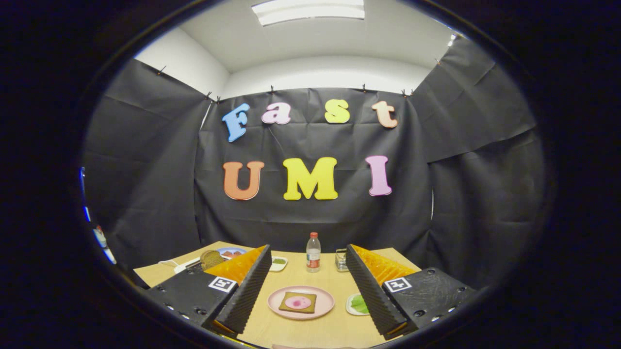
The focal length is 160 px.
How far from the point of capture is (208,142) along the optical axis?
3.339 ft

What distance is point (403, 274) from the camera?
7.8 centimetres

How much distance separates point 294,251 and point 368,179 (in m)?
0.75

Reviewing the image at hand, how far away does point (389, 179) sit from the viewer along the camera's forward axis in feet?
3.26

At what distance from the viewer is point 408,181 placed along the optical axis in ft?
3.19

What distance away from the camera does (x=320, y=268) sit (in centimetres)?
63.5

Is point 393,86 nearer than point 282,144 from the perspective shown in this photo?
No

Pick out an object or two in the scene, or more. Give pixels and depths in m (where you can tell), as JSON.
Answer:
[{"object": "small metal holder", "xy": [341, 260], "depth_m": 0.599}, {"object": "brown bread slice", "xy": [210, 258]}, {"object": "toaster", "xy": [191, 265]}, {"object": "small white tray", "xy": [349, 306]}, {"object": "wooden table", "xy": [310, 329]}, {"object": "red cap", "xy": [314, 235], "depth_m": 0.609}]

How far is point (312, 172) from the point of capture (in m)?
1.04

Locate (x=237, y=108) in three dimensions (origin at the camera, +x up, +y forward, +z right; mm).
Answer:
(710, 1132, -689)

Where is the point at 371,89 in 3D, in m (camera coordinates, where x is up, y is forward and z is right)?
(0.891, 1.099, 0.499)

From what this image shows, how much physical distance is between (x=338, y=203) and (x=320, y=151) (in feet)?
1.36

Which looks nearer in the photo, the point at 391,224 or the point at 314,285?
the point at 314,285

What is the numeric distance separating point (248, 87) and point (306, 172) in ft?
4.95

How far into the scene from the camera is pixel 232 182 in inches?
39.99

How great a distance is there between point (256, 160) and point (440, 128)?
1.37 m

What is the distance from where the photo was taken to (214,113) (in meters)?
1.09

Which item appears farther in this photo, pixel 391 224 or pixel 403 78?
pixel 403 78
